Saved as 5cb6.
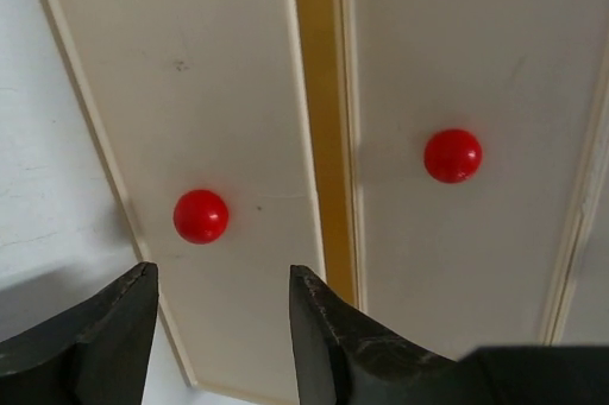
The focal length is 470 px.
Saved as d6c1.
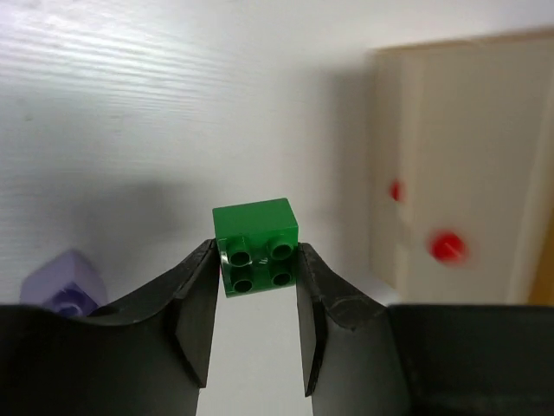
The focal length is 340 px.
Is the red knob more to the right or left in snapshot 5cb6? left
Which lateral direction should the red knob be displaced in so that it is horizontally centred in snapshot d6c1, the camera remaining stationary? left
